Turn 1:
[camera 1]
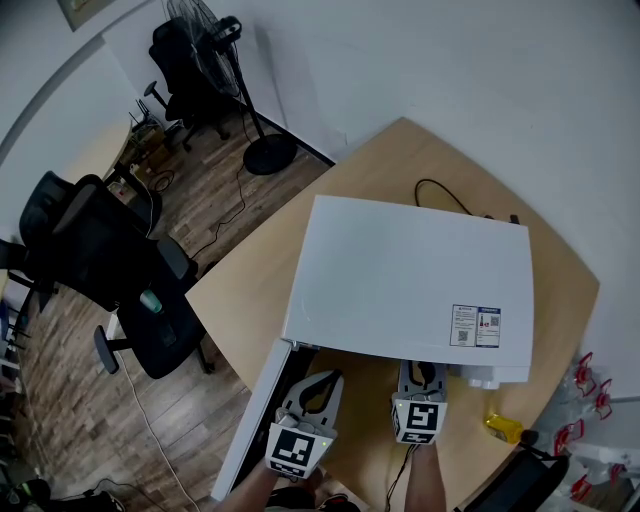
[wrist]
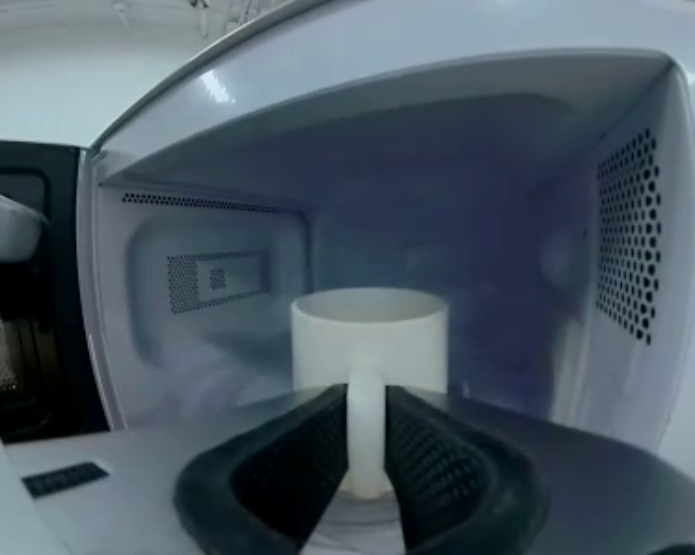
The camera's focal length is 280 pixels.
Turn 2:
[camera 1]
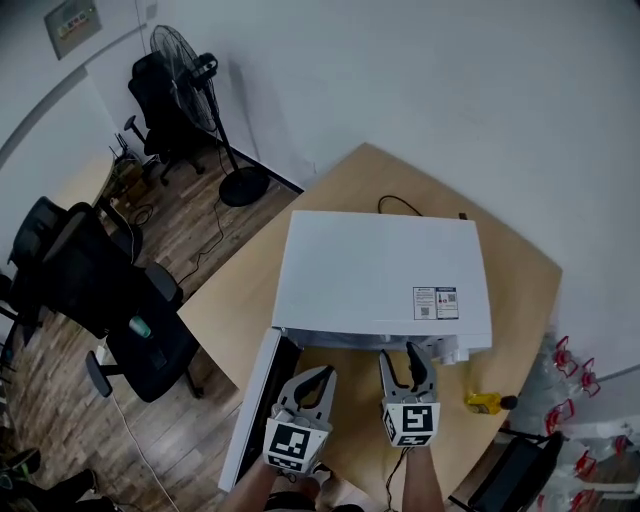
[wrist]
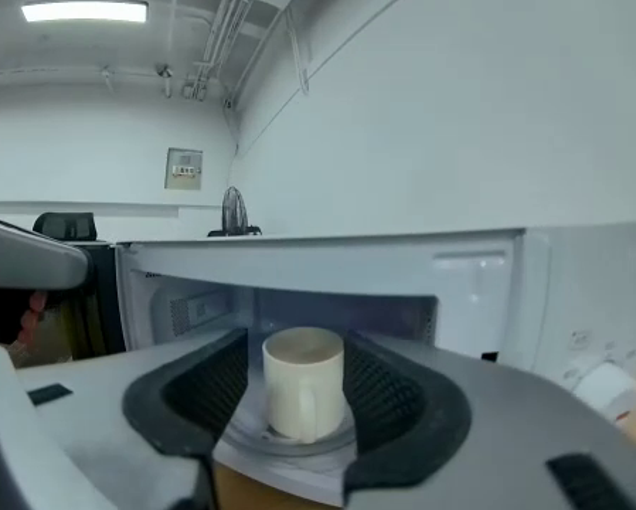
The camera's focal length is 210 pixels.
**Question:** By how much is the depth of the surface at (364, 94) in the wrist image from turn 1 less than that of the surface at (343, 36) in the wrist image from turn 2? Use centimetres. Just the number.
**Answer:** 80.9

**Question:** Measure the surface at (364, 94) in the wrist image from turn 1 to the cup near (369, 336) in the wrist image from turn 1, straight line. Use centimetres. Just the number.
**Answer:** 8.8

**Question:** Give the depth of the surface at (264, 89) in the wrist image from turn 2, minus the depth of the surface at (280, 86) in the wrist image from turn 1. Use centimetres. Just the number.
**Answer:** 167.0

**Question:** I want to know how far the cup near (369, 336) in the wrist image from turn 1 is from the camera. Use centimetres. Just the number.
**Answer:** 11.5

